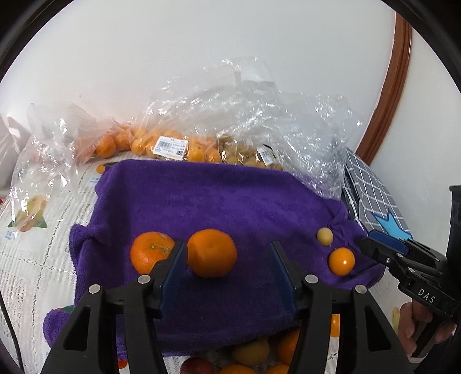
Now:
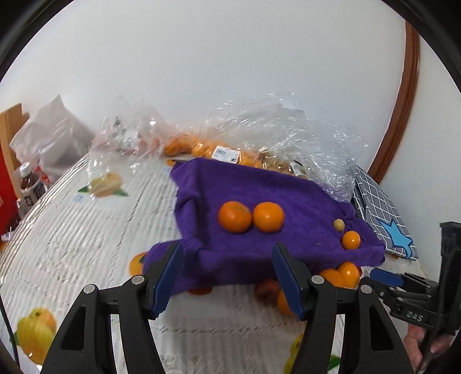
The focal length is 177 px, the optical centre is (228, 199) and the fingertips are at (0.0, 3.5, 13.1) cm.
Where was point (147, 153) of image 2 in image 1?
[74, 161]
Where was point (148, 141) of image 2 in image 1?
[74, 146]
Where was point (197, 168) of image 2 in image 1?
[118, 177]
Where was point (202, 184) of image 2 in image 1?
[125, 200]
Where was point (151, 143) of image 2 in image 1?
[78, 148]
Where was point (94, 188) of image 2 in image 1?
[17, 221]
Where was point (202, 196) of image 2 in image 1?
[119, 221]
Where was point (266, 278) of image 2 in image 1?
[196, 359]
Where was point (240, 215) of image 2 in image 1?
[156, 256]
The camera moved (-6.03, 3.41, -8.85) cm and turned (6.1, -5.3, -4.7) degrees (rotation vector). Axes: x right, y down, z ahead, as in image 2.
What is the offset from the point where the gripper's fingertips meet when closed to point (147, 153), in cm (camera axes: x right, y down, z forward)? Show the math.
Same point in image 1: (74, 161)
Lens distortion: too large to triangulate
Depth: about 29.0 cm
Right of the camera: about -14.7 cm
Down from the camera: about -8.3 cm
From the fingertips = (right, down, depth) - fingertips = (-14.7, -8.3, 29.0) - (0.0, 3.5, 13.1) = (-14.7, -11.8, 15.9) cm
Between the fingers? no
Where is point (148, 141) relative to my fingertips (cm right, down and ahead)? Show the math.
Same point in image 1: (74, 146)
Lens distortion: too large to triangulate
Depth: about 29.3 cm
Right of the camera: about -14.7 cm
Down from the camera: about -10.8 cm
From the fingertips = (right, down, depth) - fingertips = (-14.7, -10.8, 29.3) - (0.0, 3.5, 13.1) = (-14.7, -14.3, 16.2) cm
Between the fingers? no
